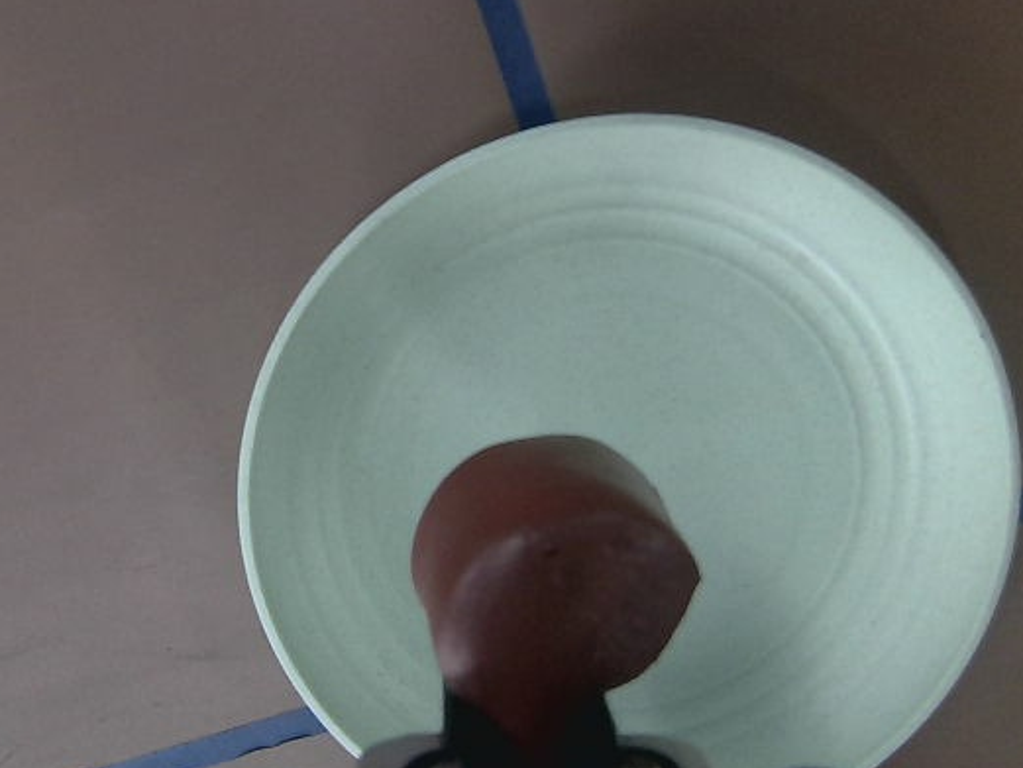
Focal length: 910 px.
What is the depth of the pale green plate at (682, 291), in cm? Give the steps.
True size ≈ 19.3 cm
Opposite edges: (252, 402), (1018, 494)
Size in pixels = √((1018 − 252)² + (494 − 402)²) = 772 px
Depth = focal length × true size ÷ size in pixels = 910 × 19.3 ÷ 772 = 22.8 cm
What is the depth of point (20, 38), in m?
0.238
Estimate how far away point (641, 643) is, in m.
0.136
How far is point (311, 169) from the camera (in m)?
0.243
